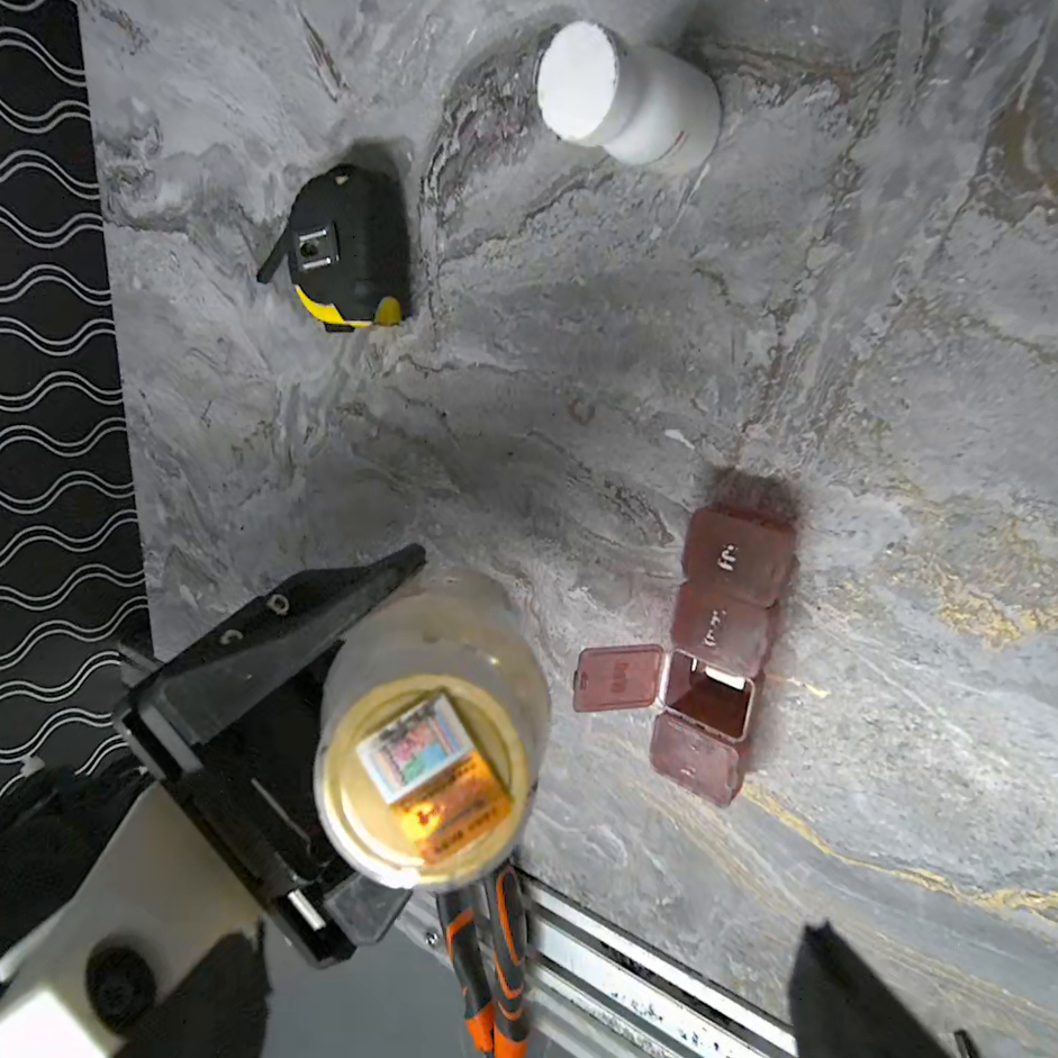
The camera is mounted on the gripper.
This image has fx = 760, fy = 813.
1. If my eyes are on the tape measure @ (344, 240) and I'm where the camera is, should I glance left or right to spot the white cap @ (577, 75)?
right
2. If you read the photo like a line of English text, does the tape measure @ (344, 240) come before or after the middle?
before
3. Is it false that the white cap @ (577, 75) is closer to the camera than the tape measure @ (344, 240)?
no
